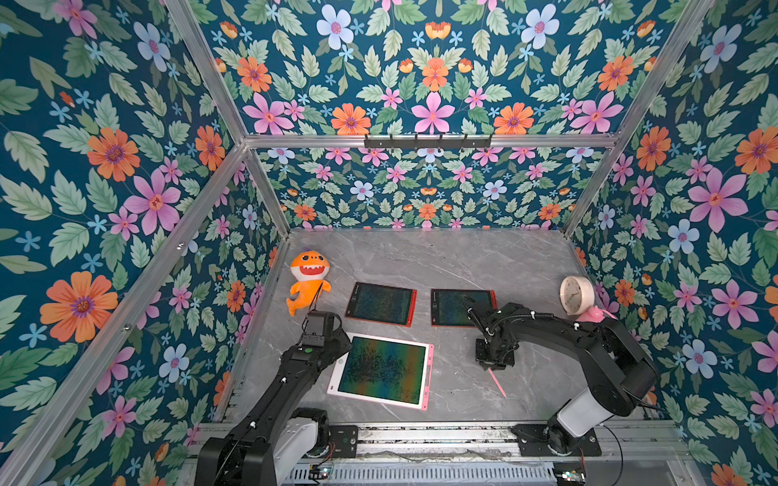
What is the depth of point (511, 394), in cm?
83.0
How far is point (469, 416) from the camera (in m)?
0.797
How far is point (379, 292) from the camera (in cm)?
103.9
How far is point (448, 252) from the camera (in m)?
1.159
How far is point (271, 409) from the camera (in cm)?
48.0
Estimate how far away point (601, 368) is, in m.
0.456
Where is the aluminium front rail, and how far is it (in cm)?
(376, 440), 76.7 cm
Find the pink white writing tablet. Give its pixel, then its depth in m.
(396, 371), 0.866 m
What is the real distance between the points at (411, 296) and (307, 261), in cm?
37.5
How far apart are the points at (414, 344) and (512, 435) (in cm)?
35.2
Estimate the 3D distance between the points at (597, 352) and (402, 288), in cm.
67.8
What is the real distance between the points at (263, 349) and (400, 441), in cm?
49.6
